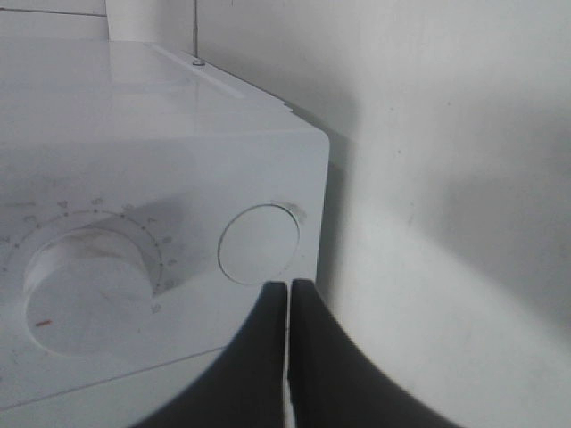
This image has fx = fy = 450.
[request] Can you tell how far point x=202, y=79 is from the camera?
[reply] It's about 0.251 m away.
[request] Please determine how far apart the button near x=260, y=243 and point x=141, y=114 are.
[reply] 0.067 m or so.
